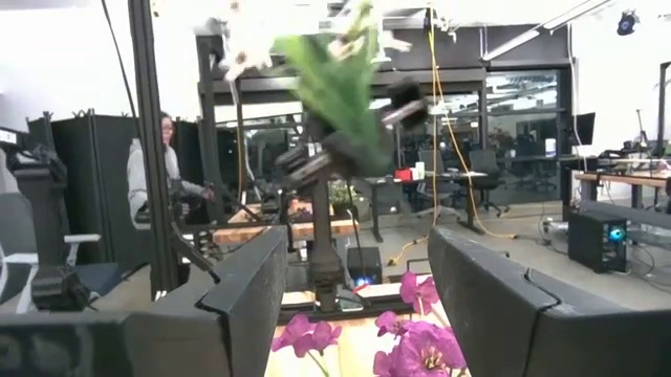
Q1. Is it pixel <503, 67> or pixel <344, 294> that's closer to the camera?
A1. Pixel <344, 294>.

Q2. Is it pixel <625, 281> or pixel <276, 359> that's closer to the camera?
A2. Pixel <276, 359>.

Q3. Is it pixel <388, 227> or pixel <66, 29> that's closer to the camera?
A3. Pixel <66, 29>.

